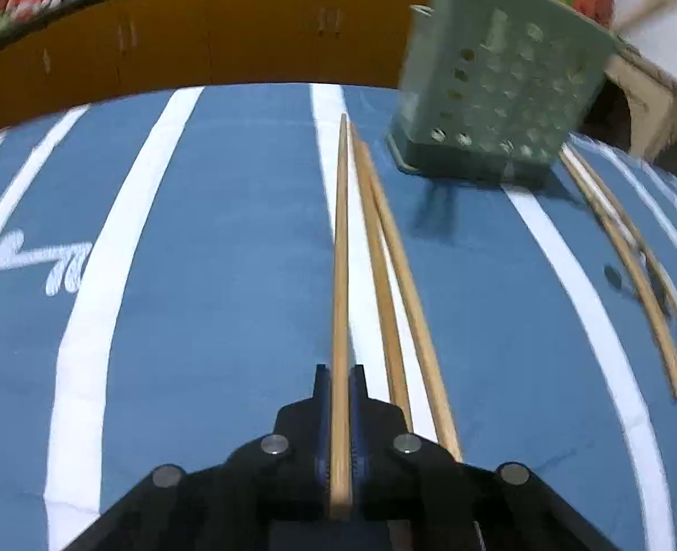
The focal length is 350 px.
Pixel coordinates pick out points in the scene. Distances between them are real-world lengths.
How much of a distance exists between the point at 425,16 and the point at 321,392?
0.201 meters

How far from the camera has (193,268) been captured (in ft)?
0.502

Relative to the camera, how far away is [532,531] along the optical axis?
4.5 cm

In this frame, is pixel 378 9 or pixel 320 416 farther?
pixel 378 9

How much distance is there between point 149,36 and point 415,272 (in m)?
1.372

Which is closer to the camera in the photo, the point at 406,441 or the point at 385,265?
the point at 406,441

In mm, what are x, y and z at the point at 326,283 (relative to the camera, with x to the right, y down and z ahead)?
(-5, 3, 156)

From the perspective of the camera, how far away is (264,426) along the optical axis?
4.46 inches

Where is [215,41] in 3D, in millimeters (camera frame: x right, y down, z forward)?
(-449, -862, 1012)

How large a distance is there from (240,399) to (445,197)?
0.167 metres

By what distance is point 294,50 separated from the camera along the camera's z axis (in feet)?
3.605

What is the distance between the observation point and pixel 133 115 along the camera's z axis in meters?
0.247

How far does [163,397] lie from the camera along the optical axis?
0.114 meters

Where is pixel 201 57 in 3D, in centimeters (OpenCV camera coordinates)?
(-51.2, -82.2, 104.9)

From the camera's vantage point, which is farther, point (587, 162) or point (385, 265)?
point (587, 162)

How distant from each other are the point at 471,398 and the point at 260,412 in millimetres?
83

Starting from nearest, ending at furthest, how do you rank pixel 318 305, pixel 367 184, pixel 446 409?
1. pixel 446 409
2. pixel 318 305
3. pixel 367 184

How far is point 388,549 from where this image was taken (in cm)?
8.9

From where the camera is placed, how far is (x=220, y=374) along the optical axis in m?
0.123

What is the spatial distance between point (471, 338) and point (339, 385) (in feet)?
0.221

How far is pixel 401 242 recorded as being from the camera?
179mm

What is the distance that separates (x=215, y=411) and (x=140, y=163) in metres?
0.180

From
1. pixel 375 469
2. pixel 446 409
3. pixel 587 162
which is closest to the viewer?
pixel 375 469
